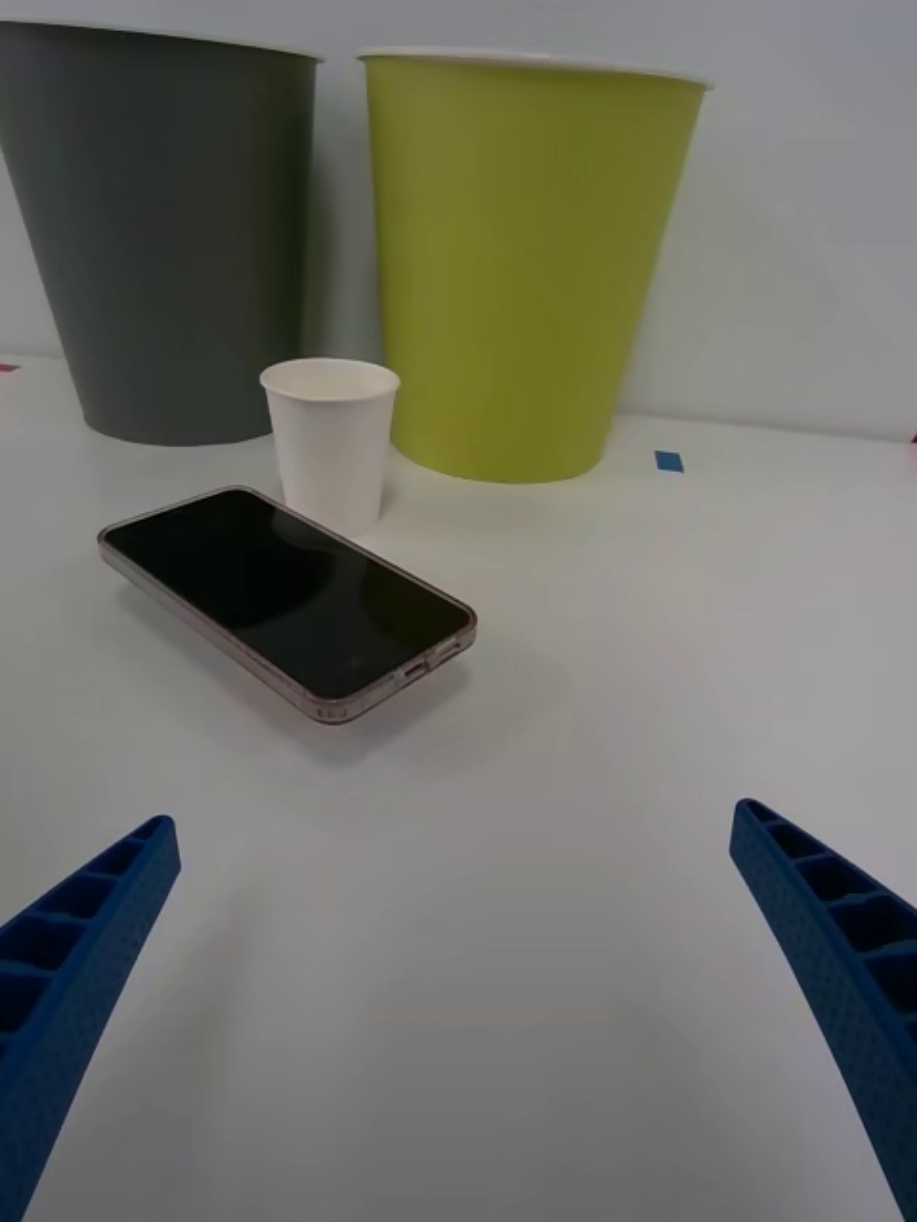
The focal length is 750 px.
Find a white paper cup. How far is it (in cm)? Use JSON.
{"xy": [333, 434], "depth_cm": 37.3}
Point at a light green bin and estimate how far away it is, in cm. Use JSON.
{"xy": [520, 239], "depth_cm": 40.6}
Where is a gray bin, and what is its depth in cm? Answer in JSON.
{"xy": [167, 222], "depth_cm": 42.9}
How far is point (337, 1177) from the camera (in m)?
0.166
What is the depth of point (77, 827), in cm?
24.0
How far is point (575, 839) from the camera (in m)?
0.252
